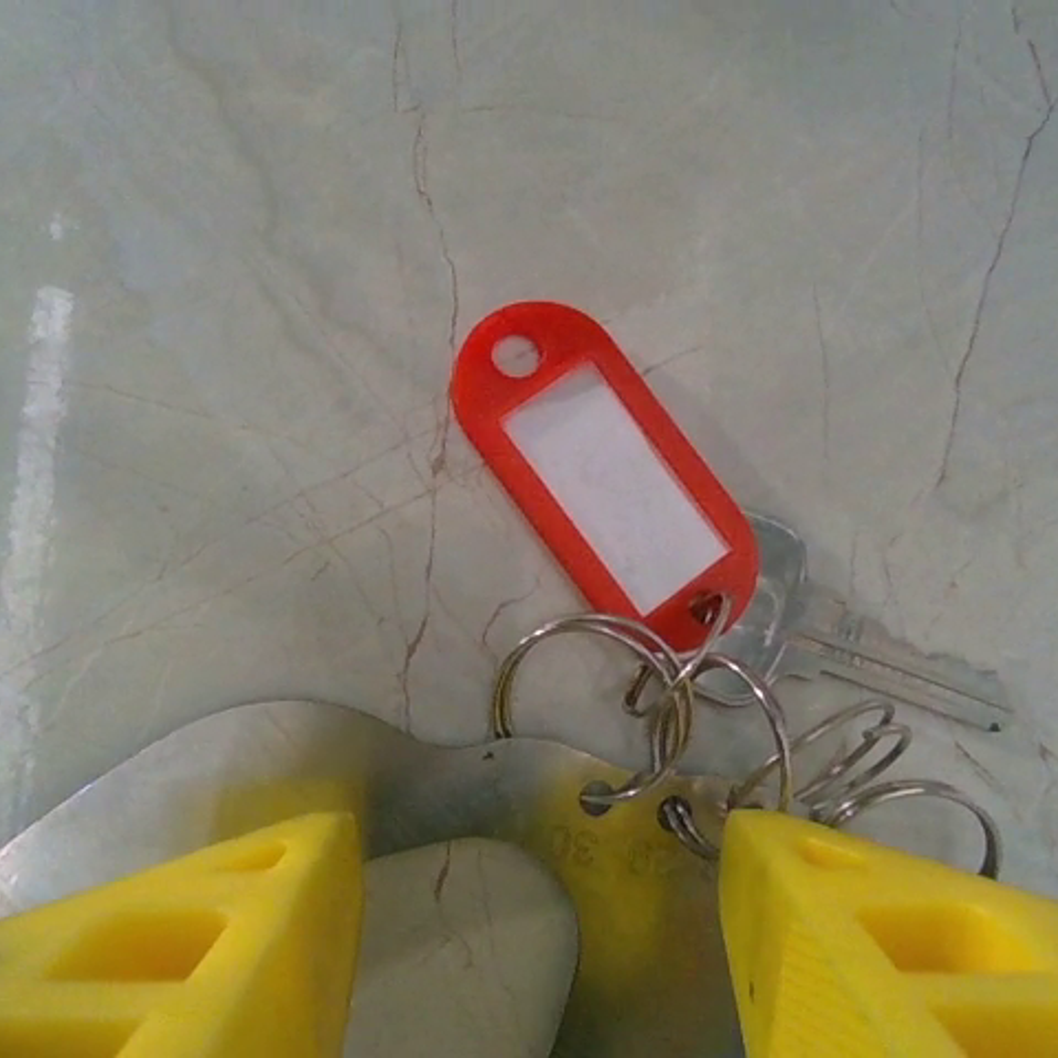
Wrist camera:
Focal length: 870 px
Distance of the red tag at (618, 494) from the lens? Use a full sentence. The z-distance from the camera to the red tag at (618, 494) is 109 mm.
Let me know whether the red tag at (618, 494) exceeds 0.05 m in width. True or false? false
